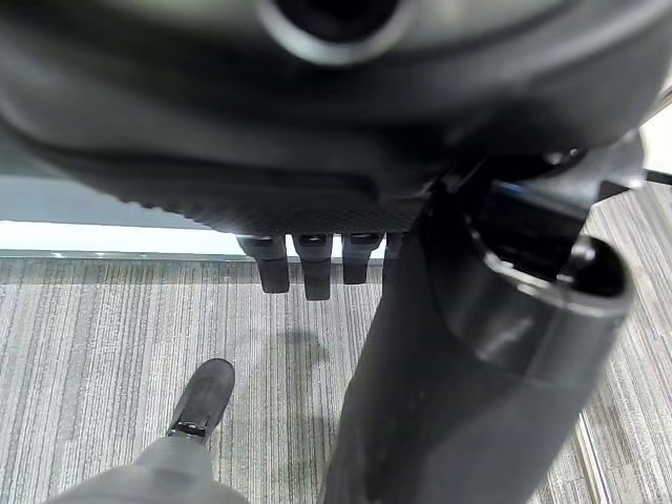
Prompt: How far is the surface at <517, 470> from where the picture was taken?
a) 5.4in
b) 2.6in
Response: b

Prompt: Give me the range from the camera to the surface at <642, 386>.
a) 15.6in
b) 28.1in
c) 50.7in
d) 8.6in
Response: b

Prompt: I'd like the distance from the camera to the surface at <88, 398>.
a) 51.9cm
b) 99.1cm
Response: a

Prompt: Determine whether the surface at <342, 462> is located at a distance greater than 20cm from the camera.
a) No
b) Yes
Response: a

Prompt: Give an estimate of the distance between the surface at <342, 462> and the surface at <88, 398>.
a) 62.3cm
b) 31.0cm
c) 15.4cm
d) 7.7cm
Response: a

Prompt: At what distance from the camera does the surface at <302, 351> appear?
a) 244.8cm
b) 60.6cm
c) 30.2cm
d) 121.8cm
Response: b

